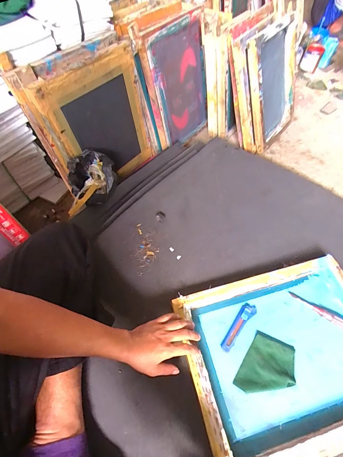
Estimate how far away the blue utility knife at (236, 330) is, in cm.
57.2
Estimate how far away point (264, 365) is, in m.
0.517
